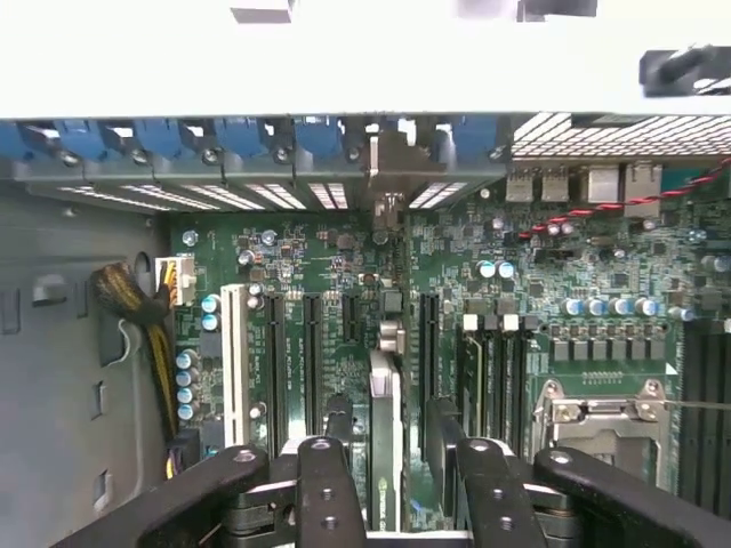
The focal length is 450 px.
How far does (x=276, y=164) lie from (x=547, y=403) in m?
0.177

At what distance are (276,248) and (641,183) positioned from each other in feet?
0.592

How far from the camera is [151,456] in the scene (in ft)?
0.745

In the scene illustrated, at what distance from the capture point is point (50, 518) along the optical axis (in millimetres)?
155

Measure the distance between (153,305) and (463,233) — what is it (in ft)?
0.503

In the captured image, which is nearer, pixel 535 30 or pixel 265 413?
pixel 535 30

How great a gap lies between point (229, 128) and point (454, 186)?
0.076 metres

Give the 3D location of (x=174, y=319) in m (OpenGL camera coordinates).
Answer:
(-0.101, -0.021, -0.239)

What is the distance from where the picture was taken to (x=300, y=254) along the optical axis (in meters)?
0.238

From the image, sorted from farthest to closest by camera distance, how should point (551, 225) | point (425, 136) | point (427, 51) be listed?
point (551, 225), point (425, 136), point (427, 51)

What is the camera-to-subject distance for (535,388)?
24.2cm

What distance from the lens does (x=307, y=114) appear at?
0.087m

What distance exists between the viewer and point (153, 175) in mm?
129

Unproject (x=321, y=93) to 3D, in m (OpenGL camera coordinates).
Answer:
(-0.008, 0.036, -0.086)

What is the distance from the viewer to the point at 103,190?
147 millimetres

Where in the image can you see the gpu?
[385,424]

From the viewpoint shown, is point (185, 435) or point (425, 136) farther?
point (185, 435)

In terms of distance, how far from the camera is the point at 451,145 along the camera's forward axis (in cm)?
12.7

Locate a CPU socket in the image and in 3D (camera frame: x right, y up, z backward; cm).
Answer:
[600,417], at (12.7, -7.4, -24.0)
